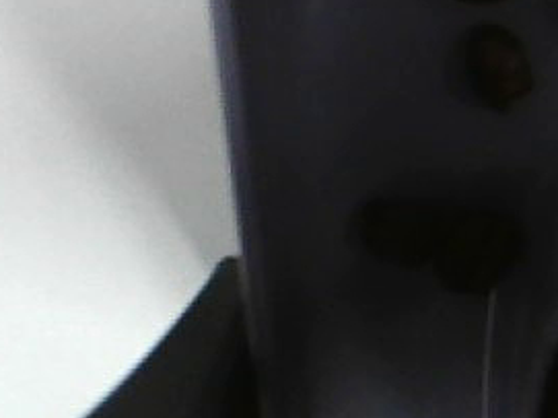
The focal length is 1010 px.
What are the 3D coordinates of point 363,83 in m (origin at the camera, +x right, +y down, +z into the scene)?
(0.010, -0.015, 0.120)

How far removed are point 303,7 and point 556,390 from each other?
0.165ft

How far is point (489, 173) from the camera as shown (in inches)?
4.79

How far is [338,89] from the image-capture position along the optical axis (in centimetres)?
12.1

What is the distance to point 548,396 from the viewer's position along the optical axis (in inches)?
4.26

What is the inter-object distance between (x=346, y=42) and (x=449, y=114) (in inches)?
0.59

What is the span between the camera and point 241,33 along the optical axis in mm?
120

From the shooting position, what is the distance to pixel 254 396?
0.356 feet

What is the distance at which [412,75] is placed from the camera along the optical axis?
0.389 ft

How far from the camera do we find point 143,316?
5.78 inches

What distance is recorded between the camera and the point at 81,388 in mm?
156

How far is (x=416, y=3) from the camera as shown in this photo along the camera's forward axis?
11.4 centimetres

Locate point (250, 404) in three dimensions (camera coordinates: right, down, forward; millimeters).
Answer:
(-3, 19, 106)

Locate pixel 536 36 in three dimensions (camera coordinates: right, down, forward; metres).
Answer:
(0.029, -0.020, 0.113)
